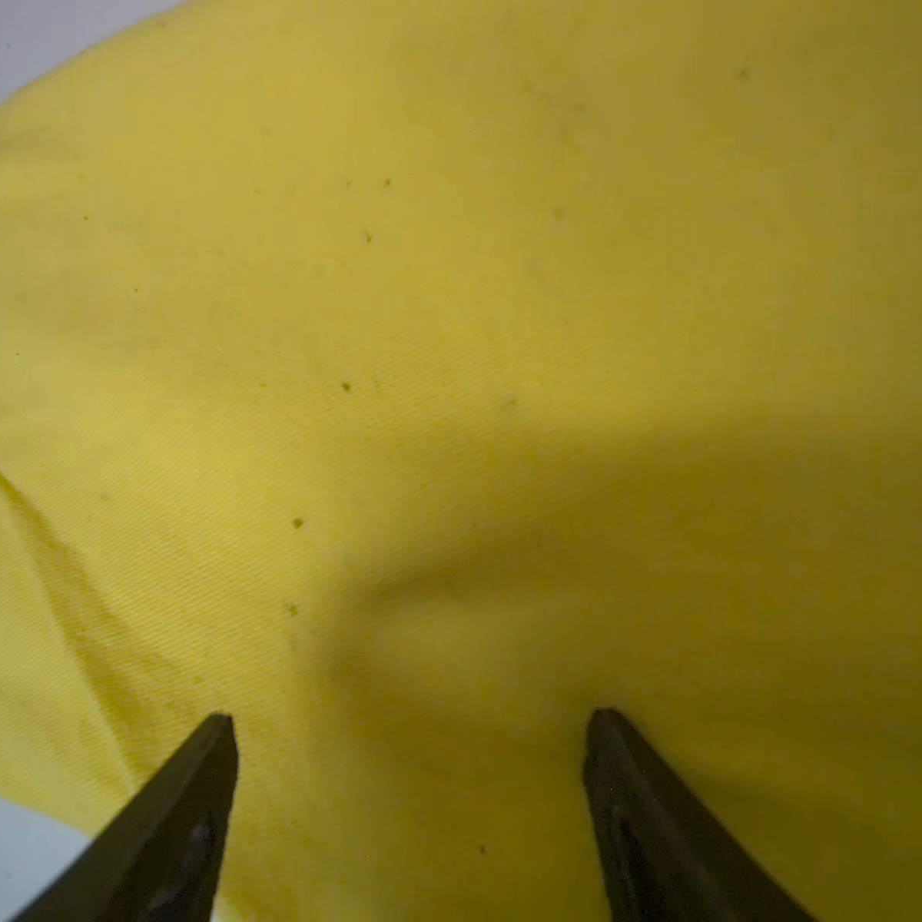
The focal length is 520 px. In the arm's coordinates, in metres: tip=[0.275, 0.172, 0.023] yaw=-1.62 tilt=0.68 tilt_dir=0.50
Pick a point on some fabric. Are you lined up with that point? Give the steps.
Fabric: pixel (455, 320)
Going straight down, the gripper lands at: (432, 720)
Gap right in the picture ≈ 0.006 m
Gap up in the picture ≈ 0.078 m
Picture right, in the arm's axes = (cos(yaw), sin(yaw)) = (cos(-1.62), sin(-1.62)) = (-0.049, -0.999)
Picture up, in the arm's axes = (-sin(yaw), cos(yaw)) = (0.999, -0.049)
Move = gap right · picture right + gap up · picture up = 0.006 · (-0.049, -0.999) + 0.078 · (0.999, -0.049) = (0.078, -0.010) m
Target = tip + move = (0.275, 0.172) + (0.078, -0.010) = (0.353, 0.162) m
Length of the move = √(0.078² + (-0.010)²) = 0.079 m
Lined up (within 0.02 m)? 0.079 ≥ 0.02, so no
